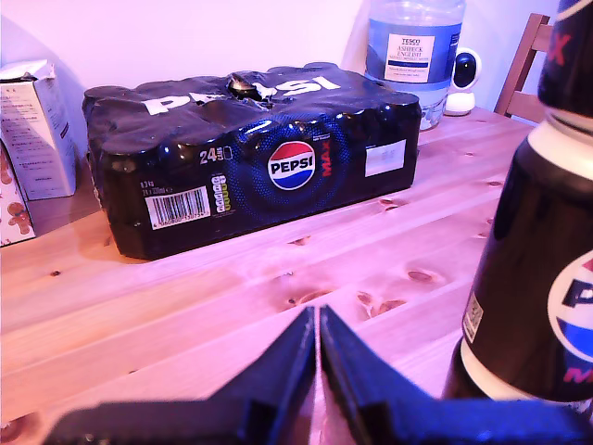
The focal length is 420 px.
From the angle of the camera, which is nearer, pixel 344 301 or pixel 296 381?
pixel 296 381

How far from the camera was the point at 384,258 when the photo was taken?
448mm

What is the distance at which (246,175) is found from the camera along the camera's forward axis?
0.449 m

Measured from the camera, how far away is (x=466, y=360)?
19.9cm

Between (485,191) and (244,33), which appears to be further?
(244,33)

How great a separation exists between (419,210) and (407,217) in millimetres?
24

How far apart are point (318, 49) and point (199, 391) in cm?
60.4

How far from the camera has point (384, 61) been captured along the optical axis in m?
0.694

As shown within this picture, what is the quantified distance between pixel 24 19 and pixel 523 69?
2.880ft

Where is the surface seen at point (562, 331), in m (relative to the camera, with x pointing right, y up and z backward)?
(0.096, -0.038, -0.156)

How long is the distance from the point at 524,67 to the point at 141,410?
1.006 meters

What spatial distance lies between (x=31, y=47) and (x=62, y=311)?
36.8cm

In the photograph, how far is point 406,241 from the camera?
47.4 centimetres

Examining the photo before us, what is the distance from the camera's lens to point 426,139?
2.375 feet

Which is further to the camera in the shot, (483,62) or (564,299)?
(483,62)

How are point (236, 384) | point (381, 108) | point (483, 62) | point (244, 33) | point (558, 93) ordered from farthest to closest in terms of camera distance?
1. point (483, 62)
2. point (244, 33)
3. point (381, 108)
4. point (558, 93)
5. point (236, 384)

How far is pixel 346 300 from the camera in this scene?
1.293 feet

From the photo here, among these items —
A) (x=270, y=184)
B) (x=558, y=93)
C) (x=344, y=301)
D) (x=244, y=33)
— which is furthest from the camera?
(x=244, y=33)

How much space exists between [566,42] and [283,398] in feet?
0.438

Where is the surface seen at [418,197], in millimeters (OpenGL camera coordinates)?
(154, 41, -558)

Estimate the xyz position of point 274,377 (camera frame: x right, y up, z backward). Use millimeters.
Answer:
(-6, -31, -87)

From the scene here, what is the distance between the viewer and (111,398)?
0.308 m

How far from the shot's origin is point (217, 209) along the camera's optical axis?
1.472 feet
